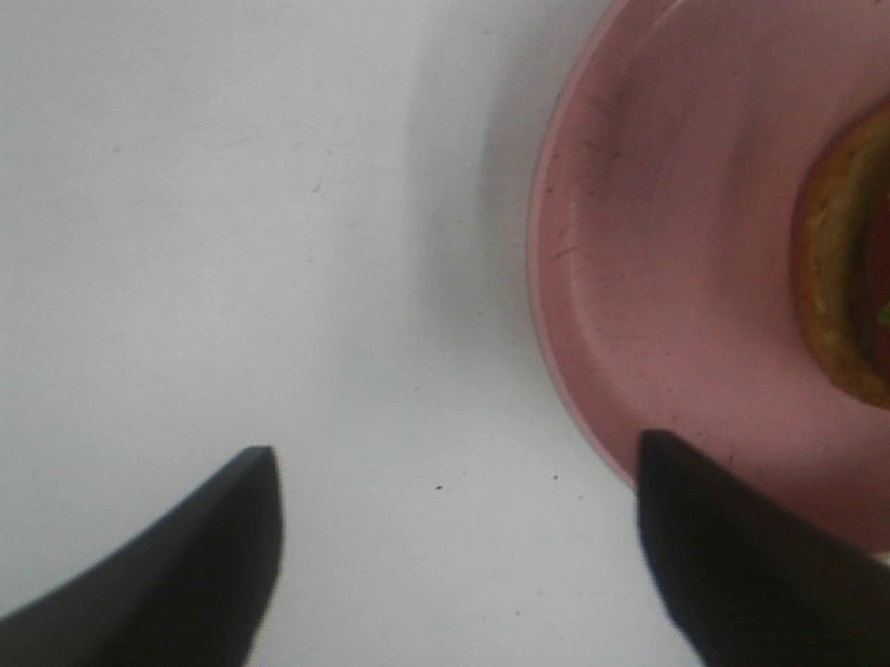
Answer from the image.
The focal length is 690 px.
(1) What's the distance between the gripper's fingertips and the burger?
Options: 31 centimetres | 7 centimetres | 3 centimetres | 15 centimetres
Solution: 15 centimetres
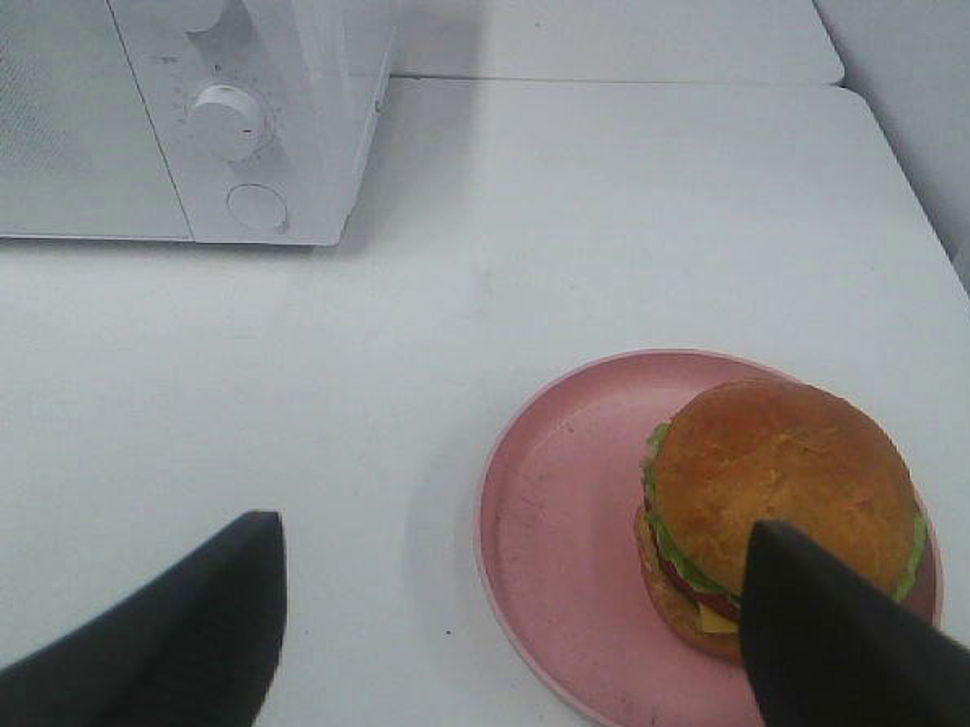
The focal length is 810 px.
(2) What's the distance between the gripper's fingertips and the round pink plate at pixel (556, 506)?
Options: 62 centimetres | 28 centimetres | 13 centimetres | 6 centimetres
Solution: 28 centimetres
